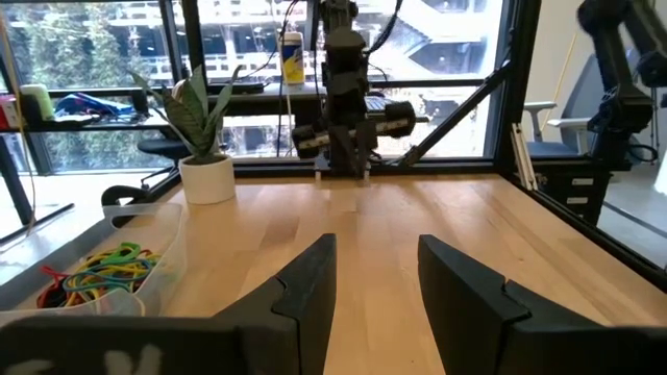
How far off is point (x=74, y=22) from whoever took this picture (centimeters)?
236.1 centimeters
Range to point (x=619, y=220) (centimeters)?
235.5 centimeters
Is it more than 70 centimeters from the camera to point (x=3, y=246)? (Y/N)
N
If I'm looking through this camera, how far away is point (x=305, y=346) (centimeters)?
6.3 centimeters
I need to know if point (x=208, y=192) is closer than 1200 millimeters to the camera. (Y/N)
Y
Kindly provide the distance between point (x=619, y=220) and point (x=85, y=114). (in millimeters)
3467 millimeters
